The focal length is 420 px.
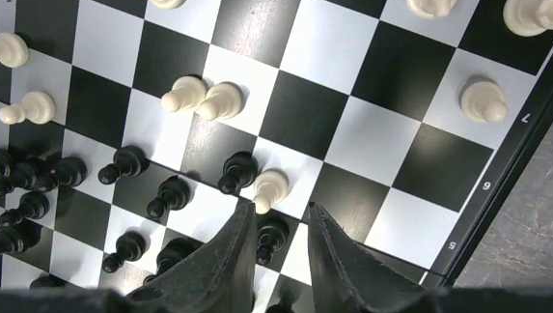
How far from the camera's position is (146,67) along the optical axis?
0.190 metres

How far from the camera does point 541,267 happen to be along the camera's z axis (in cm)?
19.6

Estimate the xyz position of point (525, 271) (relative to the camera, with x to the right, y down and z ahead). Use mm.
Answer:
(122, 57, 198)

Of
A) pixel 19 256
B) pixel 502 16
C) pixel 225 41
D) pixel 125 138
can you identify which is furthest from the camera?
pixel 19 256

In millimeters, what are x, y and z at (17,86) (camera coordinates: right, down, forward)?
(-128, -35, 209)

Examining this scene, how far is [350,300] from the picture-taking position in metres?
0.066

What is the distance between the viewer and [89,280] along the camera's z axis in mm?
242

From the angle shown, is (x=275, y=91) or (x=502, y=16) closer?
(x=502, y=16)

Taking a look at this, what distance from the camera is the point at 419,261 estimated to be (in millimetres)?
191

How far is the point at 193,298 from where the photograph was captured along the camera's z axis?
0.229 ft

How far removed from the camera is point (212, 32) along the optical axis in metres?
0.178

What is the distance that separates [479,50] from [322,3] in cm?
6.3

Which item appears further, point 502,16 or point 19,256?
point 19,256

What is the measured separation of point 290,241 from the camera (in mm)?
202

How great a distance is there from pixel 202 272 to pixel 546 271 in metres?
0.186

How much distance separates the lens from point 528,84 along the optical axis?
15.7cm

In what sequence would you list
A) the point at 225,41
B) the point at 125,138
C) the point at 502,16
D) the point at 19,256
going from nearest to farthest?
the point at 502,16
the point at 225,41
the point at 125,138
the point at 19,256

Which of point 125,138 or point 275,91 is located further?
point 125,138

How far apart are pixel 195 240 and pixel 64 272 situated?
0.091m

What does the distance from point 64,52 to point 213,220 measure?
0.106 m

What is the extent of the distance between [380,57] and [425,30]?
1.9 cm

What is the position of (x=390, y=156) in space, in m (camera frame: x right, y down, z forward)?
(0.049, 0.000, 0.178)

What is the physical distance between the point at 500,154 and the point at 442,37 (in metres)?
0.054
